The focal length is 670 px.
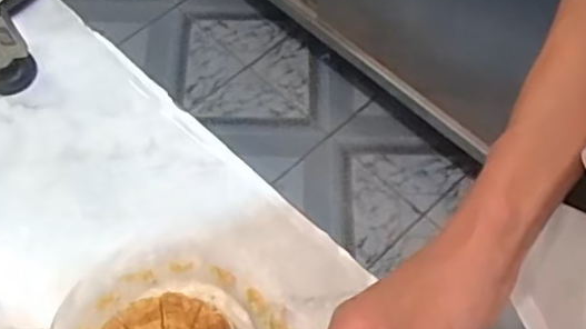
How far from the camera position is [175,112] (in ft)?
2.325

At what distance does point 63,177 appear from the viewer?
0.680 metres

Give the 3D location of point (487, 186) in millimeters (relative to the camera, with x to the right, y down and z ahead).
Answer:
(111, 12, 389)

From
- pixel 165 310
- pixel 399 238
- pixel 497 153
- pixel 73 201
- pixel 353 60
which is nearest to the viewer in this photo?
pixel 497 153

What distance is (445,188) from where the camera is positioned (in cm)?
156.5

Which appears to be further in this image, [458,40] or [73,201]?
[458,40]

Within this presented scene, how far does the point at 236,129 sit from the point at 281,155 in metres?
0.135

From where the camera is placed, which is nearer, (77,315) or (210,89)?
(77,315)

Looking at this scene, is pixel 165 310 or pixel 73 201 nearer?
pixel 165 310

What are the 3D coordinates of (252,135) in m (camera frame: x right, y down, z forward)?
(-0.098, -0.072, 1.626)

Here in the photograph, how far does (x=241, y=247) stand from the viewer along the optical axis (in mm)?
647

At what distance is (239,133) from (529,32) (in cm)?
71.6

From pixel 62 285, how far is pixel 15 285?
4.5 centimetres

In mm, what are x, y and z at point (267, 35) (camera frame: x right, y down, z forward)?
(-68, -344, 1777)

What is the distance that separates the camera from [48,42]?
75.0 centimetres

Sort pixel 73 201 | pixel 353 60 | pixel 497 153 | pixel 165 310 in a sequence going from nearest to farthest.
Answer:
1. pixel 497 153
2. pixel 165 310
3. pixel 73 201
4. pixel 353 60

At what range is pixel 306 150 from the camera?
5.266 ft

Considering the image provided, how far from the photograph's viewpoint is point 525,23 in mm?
1577

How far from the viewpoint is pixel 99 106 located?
71.4 cm

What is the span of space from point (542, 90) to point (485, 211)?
0.079 m

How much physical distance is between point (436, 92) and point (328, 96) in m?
0.264

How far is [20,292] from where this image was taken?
614mm

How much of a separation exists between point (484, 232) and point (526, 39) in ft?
4.332
